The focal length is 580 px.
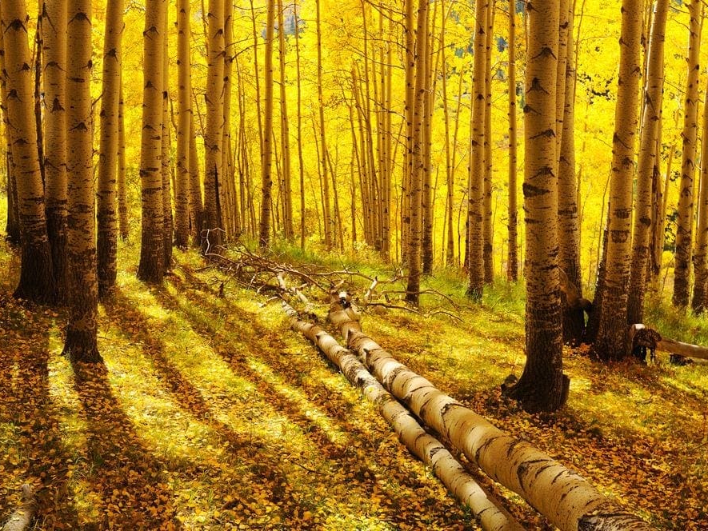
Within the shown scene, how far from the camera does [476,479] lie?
430 cm

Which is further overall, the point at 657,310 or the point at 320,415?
the point at 657,310

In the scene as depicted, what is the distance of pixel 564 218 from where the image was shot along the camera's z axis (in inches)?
297

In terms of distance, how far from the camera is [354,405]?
552cm

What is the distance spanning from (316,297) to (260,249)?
7.68ft

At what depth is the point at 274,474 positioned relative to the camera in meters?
4.14

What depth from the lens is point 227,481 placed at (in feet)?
13.0

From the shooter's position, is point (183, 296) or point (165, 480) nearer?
point (165, 480)

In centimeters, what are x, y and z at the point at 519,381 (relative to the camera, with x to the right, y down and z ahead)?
(161, 113, 571)

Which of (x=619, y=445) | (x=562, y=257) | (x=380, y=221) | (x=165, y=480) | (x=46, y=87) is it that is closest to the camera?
(x=165, y=480)

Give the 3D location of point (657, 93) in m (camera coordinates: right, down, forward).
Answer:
(3.54, -2.01, 6.85)

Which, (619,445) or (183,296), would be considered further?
(183,296)

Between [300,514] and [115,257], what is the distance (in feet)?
16.2

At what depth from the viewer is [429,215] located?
34.5 ft

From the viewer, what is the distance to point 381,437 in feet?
16.1

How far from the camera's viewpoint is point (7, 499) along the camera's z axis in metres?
3.36

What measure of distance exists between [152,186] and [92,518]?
5.68 metres

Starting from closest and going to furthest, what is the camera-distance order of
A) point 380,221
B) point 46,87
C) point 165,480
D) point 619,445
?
point 165,480 < point 619,445 < point 46,87 < point 380,221

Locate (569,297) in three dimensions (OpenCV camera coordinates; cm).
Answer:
(289, 42, 788)

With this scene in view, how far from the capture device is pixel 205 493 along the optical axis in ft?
12.5

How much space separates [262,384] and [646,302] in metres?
7.77

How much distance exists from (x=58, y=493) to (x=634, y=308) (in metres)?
7.04

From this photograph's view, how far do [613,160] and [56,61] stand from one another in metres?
6.02
